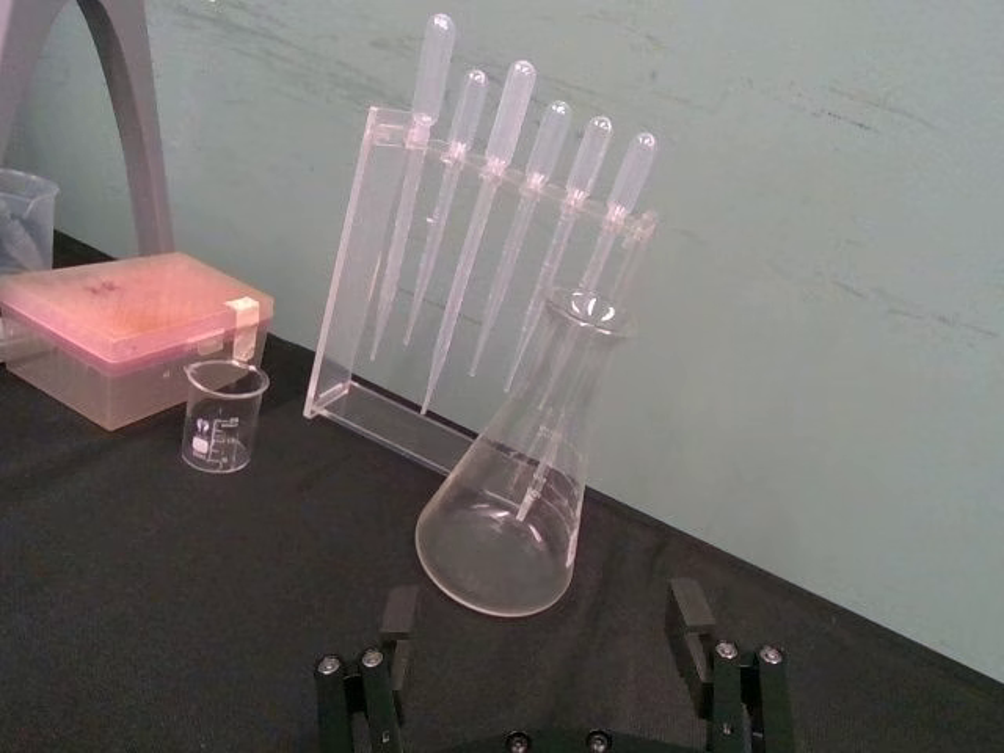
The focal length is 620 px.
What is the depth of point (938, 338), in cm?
54.8
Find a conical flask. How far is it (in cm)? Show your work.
Location: (496, 534)
Edges: (479, 611), (556, 291)
Size in pixels = √((556 − 479)² + (611 − 291)²) = 329 px
Actual size ≈ 15.7 cm
Depth = focal length × actual size ÷ size in pixels = 620 × 15.7 ÷ 329 = 29.6 cm
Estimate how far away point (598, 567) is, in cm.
35.6
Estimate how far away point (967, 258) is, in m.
0.522
